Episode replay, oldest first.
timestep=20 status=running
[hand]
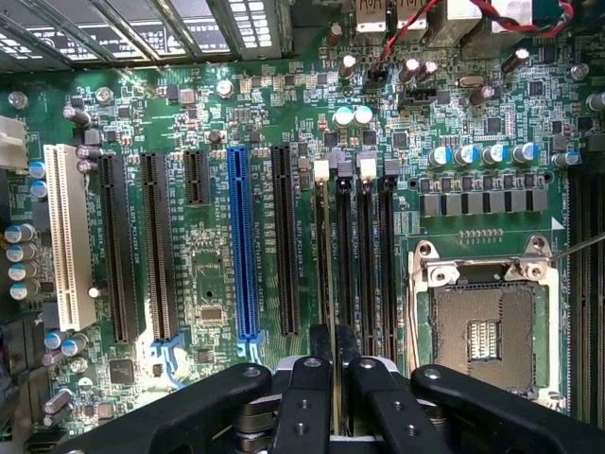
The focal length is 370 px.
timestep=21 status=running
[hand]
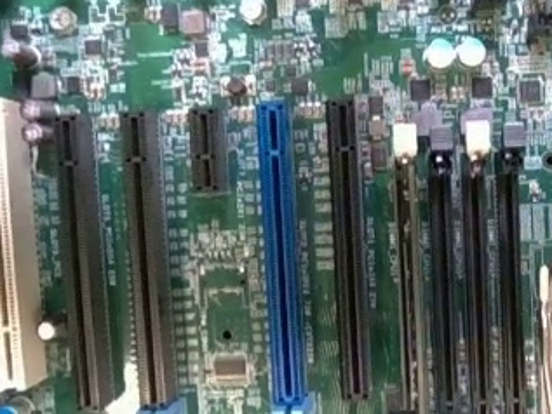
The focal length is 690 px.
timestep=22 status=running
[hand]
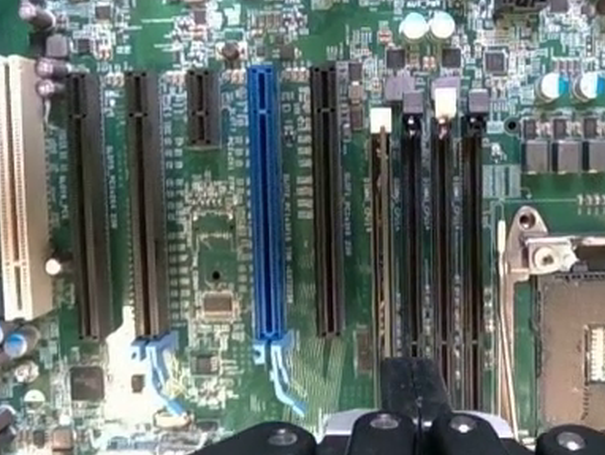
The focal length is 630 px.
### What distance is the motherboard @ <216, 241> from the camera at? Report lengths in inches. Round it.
9

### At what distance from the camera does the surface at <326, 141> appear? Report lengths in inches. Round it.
8

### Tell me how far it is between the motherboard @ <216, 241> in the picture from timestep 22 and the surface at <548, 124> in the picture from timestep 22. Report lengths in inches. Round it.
5

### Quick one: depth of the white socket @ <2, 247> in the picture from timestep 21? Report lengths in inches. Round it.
8

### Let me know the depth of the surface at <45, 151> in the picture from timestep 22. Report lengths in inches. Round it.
9

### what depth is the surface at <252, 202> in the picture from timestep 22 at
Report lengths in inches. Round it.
8

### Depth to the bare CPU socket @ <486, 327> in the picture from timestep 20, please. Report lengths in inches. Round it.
7

